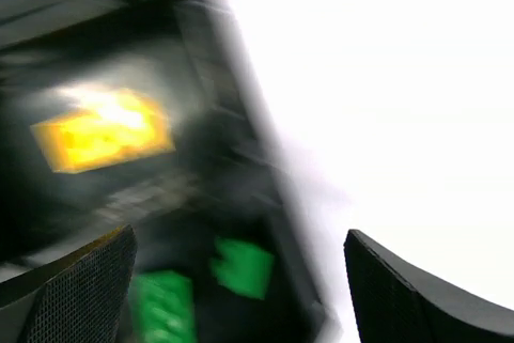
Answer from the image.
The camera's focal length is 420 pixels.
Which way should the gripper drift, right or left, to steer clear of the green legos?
right
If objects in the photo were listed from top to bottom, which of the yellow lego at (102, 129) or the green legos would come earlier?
the yellow lego
